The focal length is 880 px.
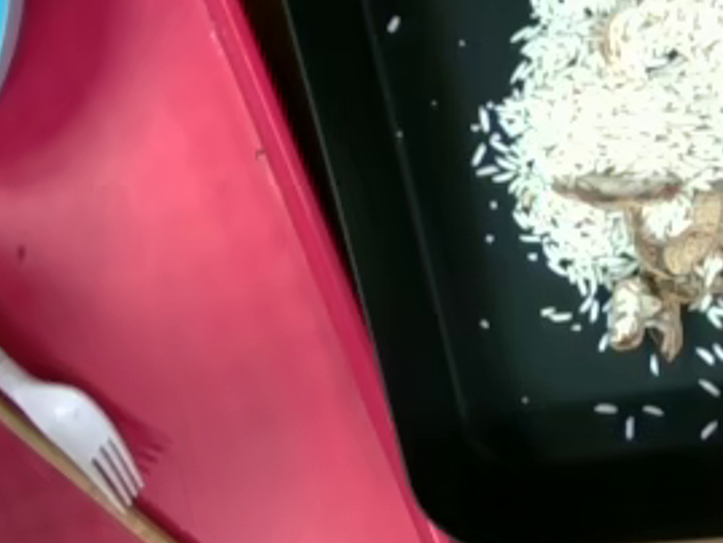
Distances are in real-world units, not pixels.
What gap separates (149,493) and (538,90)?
0.198 meters

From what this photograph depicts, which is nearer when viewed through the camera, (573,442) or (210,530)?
(573,442)

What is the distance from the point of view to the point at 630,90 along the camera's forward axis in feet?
0.769

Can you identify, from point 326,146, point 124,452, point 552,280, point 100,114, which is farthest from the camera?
point 124,452

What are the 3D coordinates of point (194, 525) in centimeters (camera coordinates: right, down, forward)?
(-6.2, 9.4, 31.6)

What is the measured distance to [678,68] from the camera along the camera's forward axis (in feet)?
0.758

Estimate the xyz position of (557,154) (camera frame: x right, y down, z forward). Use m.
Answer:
(0.055, -0.032, 0.247)

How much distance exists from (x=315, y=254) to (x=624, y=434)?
0.109 meters

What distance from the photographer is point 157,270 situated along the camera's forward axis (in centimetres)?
29.6

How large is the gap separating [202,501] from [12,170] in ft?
0.444

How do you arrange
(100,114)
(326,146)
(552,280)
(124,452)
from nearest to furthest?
(326,146), (552,280), (100,114), (124,452)

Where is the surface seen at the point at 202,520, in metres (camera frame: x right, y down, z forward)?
(-0.058, 0.092, 0.315)

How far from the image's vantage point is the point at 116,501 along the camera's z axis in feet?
1.035

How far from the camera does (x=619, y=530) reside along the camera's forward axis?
238mm

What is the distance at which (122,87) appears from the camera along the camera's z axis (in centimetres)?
28.5

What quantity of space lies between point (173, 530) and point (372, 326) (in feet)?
0.443

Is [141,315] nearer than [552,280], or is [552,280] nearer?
[552,280]

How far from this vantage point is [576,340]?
261 millimetres

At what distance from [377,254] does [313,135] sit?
0.045 meters

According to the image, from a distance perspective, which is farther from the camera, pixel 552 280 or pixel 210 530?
pixel 210 530

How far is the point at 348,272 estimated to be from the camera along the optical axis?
0.867ft

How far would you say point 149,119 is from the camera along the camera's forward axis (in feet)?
0.933

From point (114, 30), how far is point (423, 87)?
10.2cm
